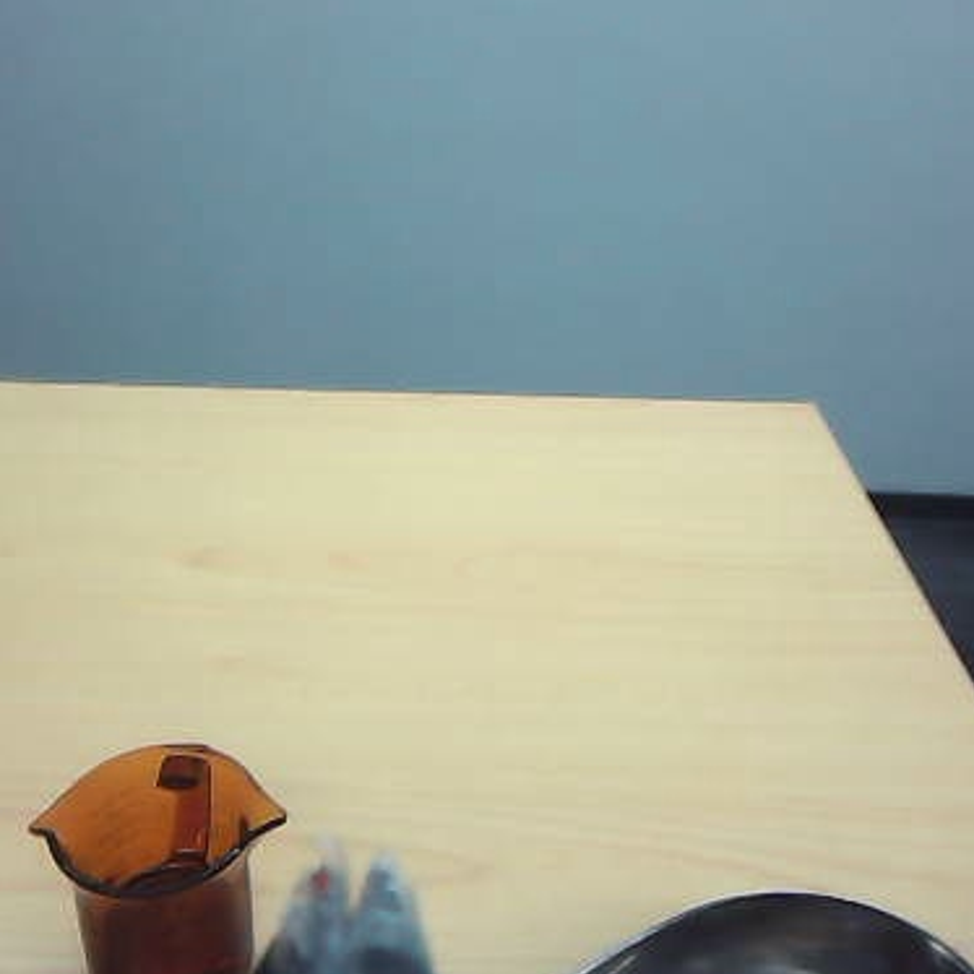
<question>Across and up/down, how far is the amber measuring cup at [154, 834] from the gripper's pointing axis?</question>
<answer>Left by 4 inches / down by 9 inches.</answer>
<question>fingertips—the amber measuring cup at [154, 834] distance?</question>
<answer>12 inches.</answer>
